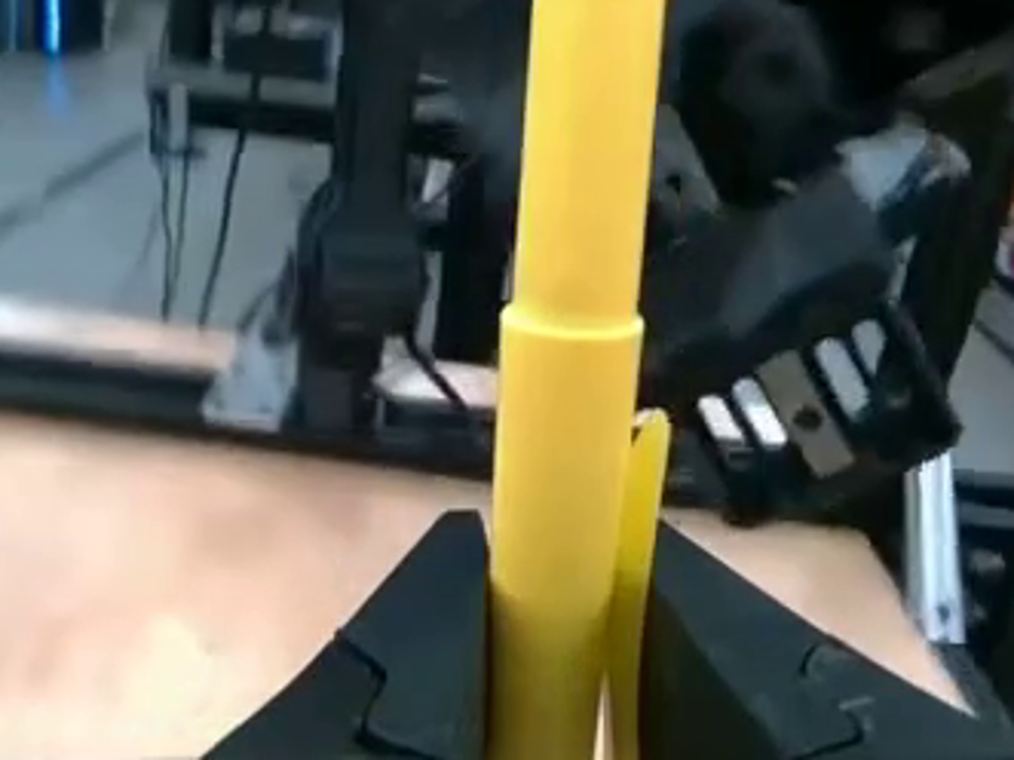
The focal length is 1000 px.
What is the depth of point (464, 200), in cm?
110.9
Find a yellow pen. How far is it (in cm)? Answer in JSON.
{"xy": [565, 271], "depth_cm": 7.9}
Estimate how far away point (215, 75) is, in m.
1.111
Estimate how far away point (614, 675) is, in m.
0.091
